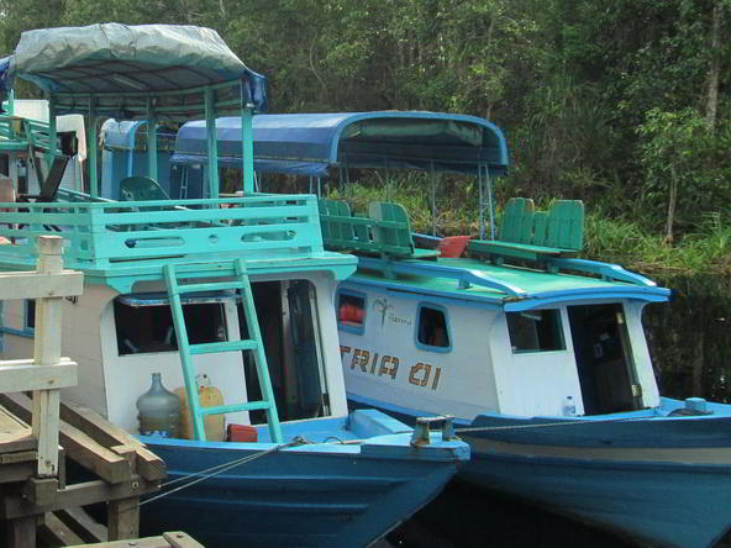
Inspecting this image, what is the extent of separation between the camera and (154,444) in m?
8.01

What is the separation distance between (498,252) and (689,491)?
3.75 m

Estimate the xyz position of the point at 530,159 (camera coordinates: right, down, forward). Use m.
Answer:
(4.30, -2.98, 30.89)

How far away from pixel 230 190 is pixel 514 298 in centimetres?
2361

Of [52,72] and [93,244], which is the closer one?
[93,244]

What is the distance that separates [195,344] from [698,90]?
22.1m

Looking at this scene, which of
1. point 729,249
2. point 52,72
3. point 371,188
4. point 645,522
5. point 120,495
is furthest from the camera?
point 371,188

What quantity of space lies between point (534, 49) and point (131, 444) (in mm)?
25949

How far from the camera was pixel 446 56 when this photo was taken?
106 feet

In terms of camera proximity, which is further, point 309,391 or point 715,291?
point 715,291

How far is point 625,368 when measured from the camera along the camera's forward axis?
10.4 m

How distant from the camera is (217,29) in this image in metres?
37.6

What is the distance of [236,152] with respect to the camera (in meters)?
14.5

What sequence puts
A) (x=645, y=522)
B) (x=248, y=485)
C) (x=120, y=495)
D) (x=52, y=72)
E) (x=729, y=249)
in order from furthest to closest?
1. (x=729, y=249)
2. (x=52, y=72)
3. (x=645, y=522)
4. (x=248, y=485)
5. (x=120, y=495)

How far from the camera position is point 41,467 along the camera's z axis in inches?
238

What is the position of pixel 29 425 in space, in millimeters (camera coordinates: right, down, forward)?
(-1948, 876, 6826)

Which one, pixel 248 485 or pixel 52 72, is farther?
pixel 52 72

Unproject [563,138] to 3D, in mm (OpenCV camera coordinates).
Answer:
(5076, -3463, 30304)

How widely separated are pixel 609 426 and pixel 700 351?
9.56m

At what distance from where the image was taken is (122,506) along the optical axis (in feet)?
21.7

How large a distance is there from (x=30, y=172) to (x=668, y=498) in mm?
9800

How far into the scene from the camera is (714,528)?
360 inches

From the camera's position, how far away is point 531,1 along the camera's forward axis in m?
31.8
